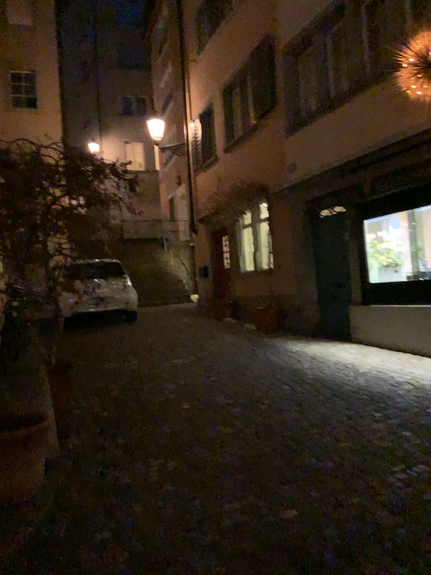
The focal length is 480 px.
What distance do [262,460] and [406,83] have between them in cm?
370

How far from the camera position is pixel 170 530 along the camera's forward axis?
2.47m

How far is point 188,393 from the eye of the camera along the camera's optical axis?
16.3 feet

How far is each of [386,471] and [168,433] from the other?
5.70ft

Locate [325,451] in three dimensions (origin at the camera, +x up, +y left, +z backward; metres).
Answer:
(-1.17, -0.77, -3.29)

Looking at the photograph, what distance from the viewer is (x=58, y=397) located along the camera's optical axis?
147 inches

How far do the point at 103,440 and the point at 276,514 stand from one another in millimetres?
1785

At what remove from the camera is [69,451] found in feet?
11.6

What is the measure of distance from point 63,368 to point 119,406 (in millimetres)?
1086

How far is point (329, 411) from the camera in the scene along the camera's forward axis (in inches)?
161

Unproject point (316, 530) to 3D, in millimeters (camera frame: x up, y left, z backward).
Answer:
(-1230, -504, -2359)

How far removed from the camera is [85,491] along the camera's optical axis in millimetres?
2922

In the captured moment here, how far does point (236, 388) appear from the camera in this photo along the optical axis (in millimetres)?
4980

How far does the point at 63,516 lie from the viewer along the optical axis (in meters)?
2.63

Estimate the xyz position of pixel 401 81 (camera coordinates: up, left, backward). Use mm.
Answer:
(1932, -1807, -4602)

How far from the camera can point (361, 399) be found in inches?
170
